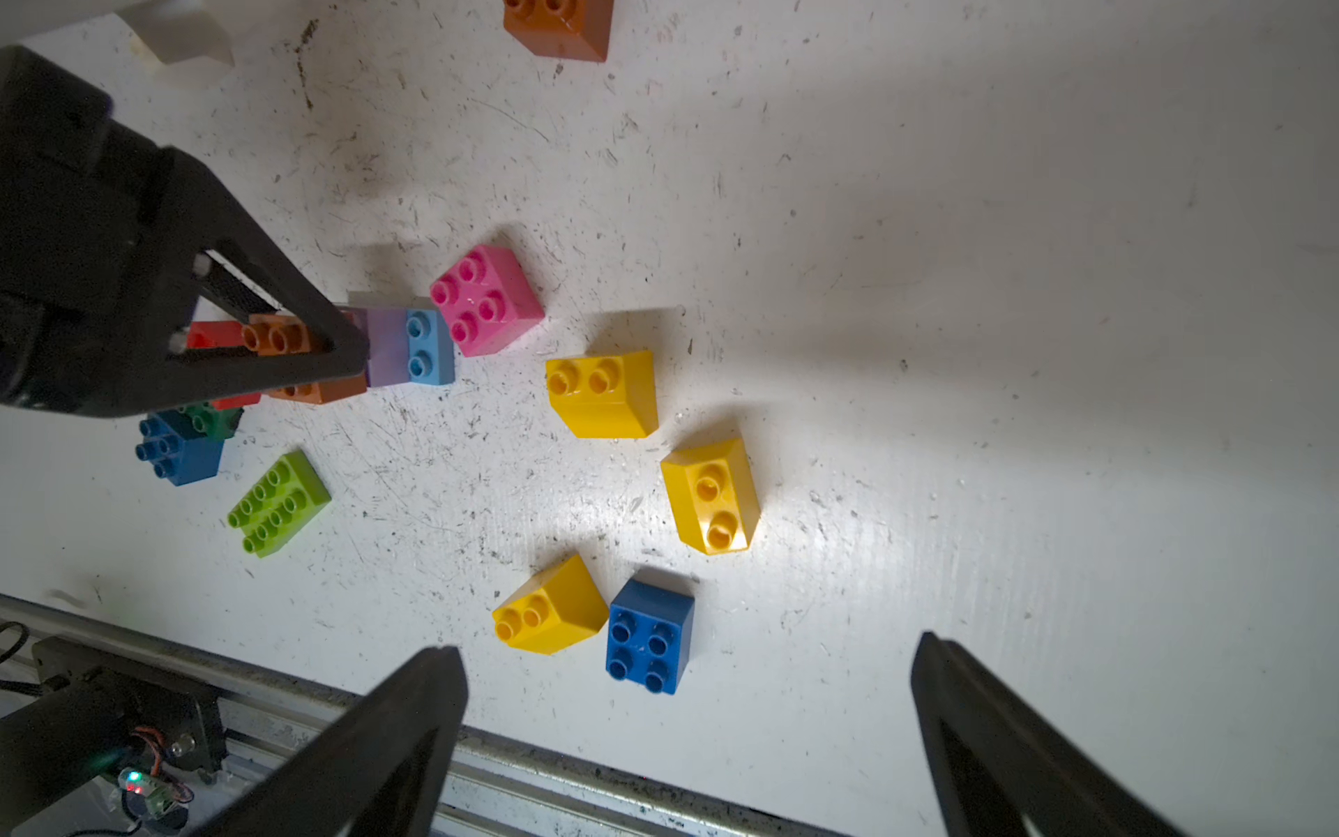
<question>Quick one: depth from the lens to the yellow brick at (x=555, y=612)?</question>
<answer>approximately 19.0 centimetres</answer>
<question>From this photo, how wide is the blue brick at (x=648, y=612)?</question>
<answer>approximately 3.3 centimetres</answer>
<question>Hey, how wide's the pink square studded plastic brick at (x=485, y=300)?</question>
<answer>approximately 3.6 centimetres</answer>
